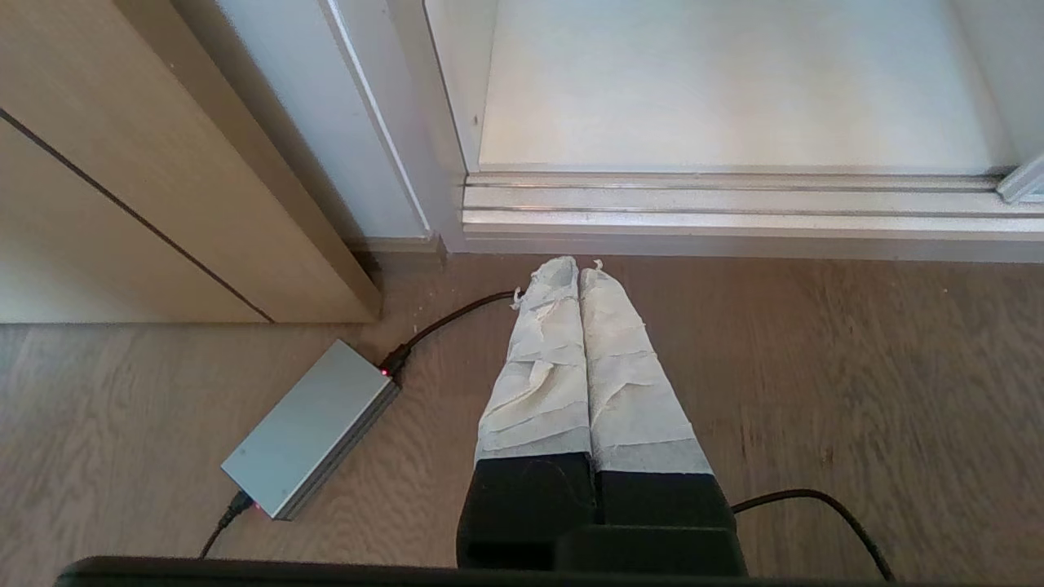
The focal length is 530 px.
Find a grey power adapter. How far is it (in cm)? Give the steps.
Position in the image: (314, 428)
Edge pixels: (275, 405), (341, 461)
Span in the image = sqrt((341 - 275)**2 + (461 - 405)**2) = 87 px
Actual span ~ 11.3 cm
Distance = focal length * actual span / span in the image = 530 * 11.3 / 87 = 68.8 cm
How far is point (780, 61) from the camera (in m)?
0.86
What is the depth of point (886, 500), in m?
0.65
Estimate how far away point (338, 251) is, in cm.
61.9
